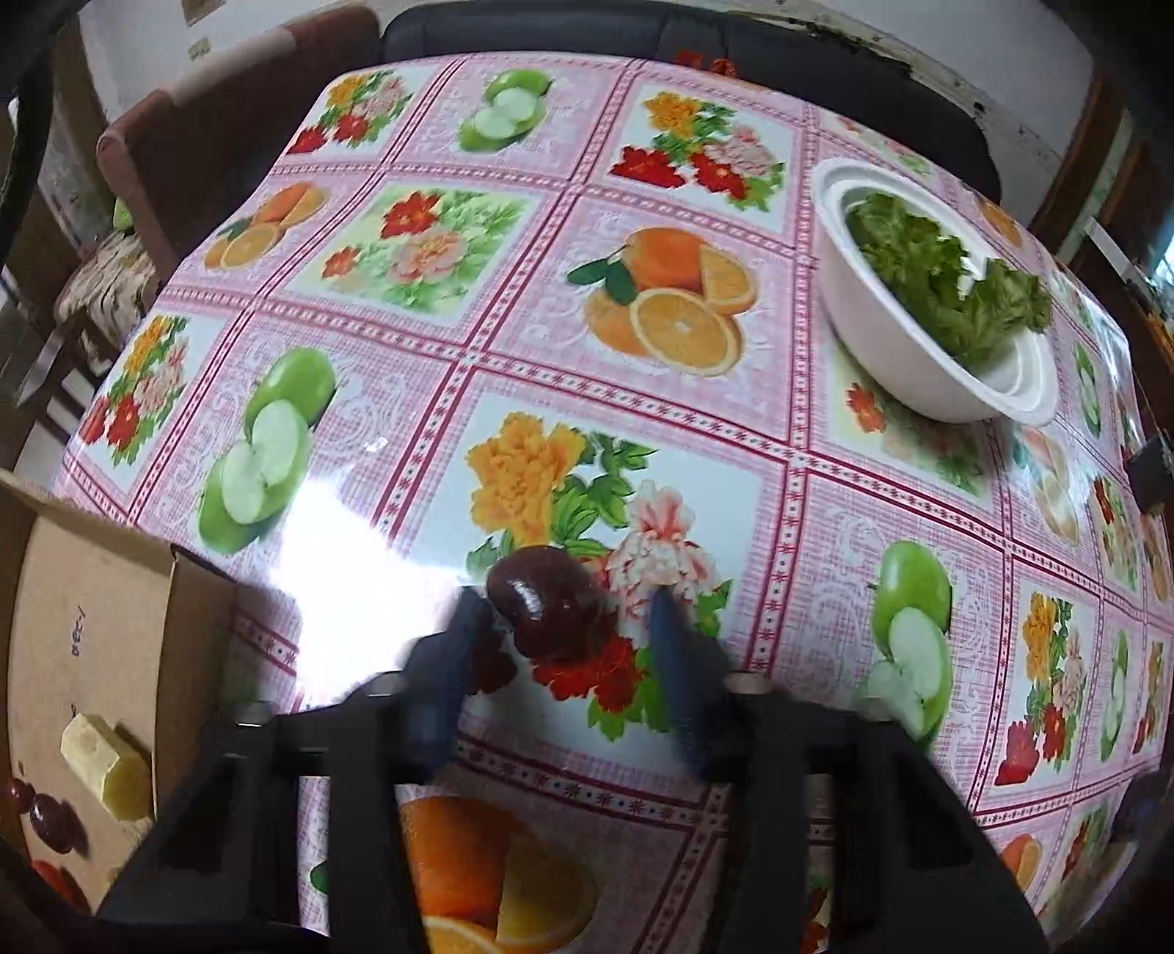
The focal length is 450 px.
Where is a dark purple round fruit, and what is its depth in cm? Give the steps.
Position in the image: (543, 595)
Edges: (511, 627), (596, 580)
Span in pixels = sqrt((596 - 511)^2 + (627 - 580)^2) = 97 px
Real span ≈ 2.4 cm
Depth = focal length * real span / span in pixels = 450 * 2.4 / 97 = 11.1 cm
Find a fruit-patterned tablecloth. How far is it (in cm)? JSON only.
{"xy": [660, 456], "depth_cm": 14.3}
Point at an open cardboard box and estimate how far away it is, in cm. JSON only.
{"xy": [197, 624], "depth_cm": 9.8}
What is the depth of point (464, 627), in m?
0.101
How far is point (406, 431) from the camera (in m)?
0.147
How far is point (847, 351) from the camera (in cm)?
16.6
